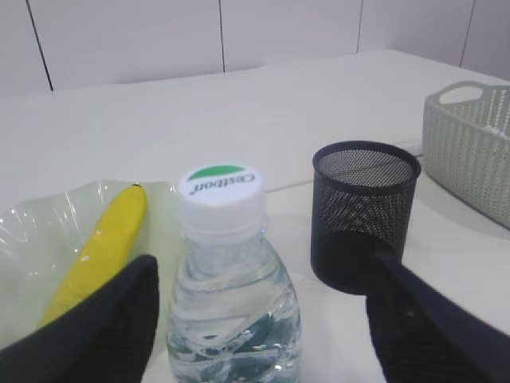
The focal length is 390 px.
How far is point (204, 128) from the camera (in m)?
0.662
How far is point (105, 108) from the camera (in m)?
0.767
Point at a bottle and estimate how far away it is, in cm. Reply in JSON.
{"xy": [236, 323], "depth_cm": 14.7}
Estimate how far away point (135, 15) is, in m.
0.866
